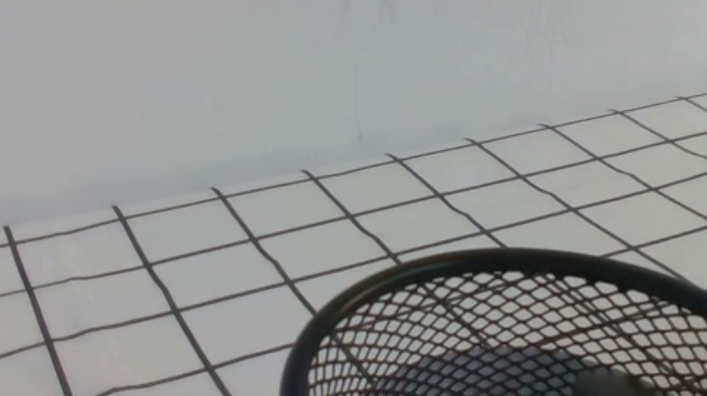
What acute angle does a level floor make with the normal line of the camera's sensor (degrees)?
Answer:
about 27 degrees
